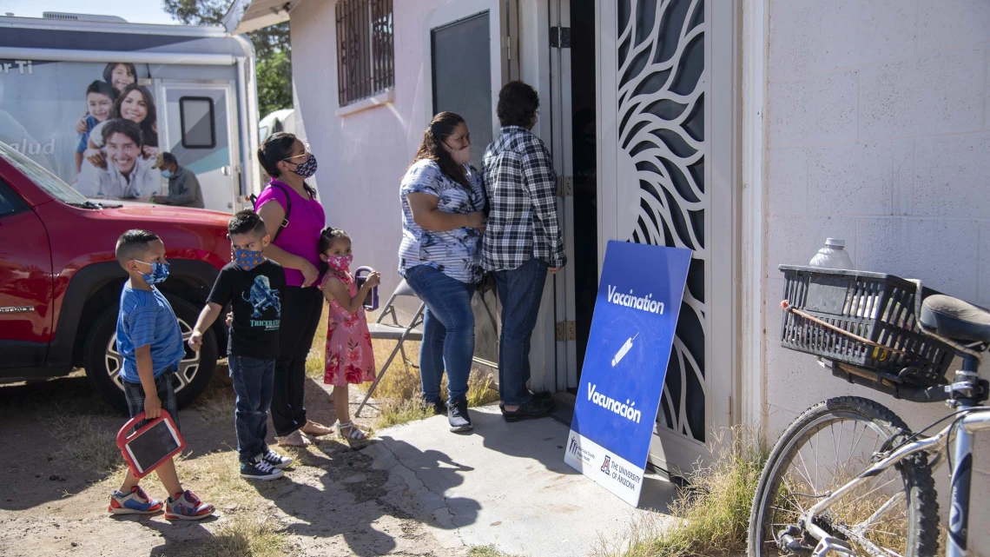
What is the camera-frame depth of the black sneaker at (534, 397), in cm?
524.8
